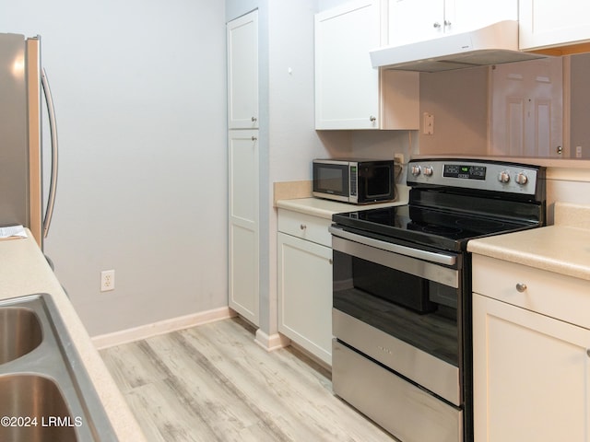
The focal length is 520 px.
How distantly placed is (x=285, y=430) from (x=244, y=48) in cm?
213

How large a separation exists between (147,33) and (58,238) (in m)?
1.27

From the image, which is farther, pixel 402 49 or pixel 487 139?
pixel 487 139

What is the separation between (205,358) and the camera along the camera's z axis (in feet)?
9.61

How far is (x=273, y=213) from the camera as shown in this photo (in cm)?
297

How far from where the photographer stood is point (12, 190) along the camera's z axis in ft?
6.41

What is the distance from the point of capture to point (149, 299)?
10.5 feet

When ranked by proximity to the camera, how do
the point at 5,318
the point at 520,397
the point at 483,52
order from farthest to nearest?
the point at 483,52, the point at 520,397, the point at 5,318

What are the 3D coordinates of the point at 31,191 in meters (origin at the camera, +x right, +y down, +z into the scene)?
(-1.00, -0.11, 1.98)

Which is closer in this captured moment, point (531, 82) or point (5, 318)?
point (5, 318)

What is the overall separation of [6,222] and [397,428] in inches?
67.9

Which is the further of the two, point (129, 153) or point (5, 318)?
point (129, 153)

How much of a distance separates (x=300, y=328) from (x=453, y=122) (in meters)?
1.39

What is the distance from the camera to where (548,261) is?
1515mm

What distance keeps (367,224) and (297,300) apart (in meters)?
0.85

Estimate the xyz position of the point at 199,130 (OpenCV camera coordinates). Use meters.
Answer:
(-0.60, -0.57, 3.26)

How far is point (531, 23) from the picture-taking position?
6.28ft

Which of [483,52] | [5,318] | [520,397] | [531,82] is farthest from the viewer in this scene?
[531,82]

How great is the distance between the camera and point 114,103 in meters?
2.95

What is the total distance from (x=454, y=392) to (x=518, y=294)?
0.45 meters

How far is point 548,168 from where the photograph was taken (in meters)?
2.11

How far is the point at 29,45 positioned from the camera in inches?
75.7

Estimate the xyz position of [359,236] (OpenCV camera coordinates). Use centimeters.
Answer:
(27, 6, 219)
